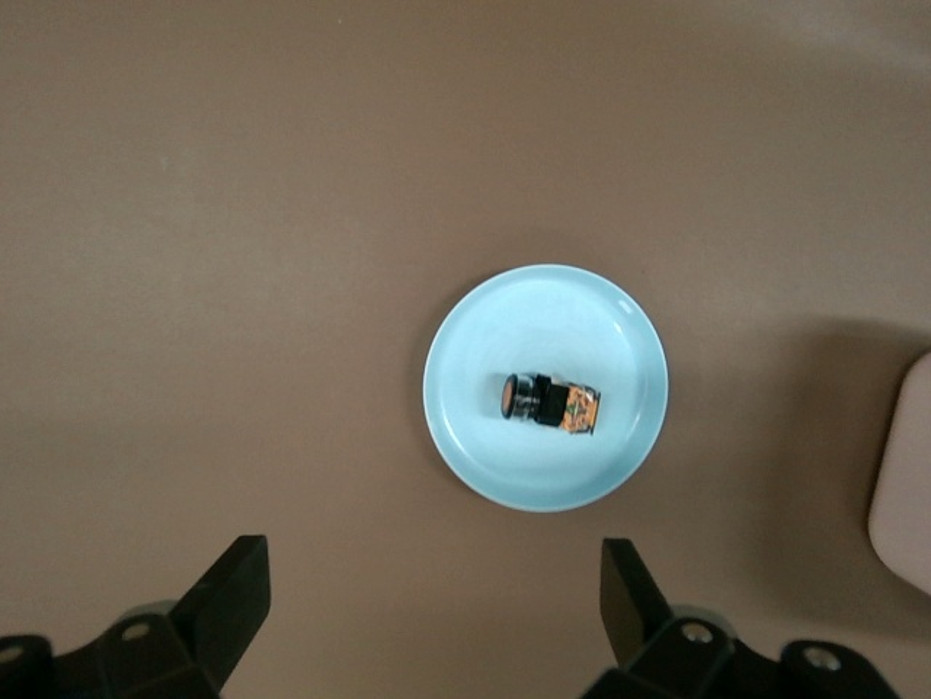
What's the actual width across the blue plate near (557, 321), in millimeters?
Something like 185 millimeters.
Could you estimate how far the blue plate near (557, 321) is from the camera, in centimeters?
43.4 centimeters or so.
